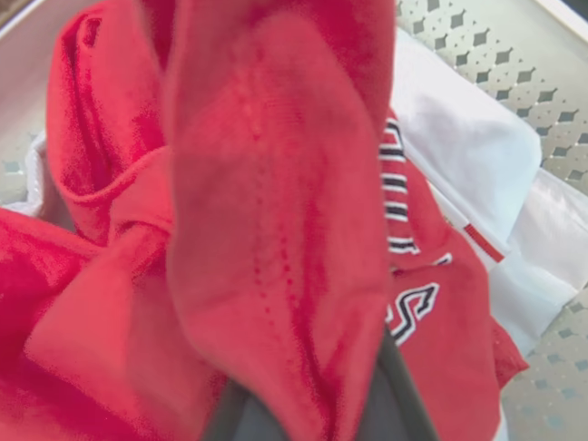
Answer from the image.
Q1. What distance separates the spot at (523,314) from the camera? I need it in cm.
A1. about 20.0 cm

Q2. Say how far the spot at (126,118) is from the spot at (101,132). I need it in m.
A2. about 0.011 m

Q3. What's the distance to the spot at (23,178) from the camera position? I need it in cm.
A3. about 14.9 cm

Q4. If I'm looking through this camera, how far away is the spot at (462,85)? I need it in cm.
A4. about 16.7 cm

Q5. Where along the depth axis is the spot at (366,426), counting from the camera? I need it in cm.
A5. about 6.3 cm

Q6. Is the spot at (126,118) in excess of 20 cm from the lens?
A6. no

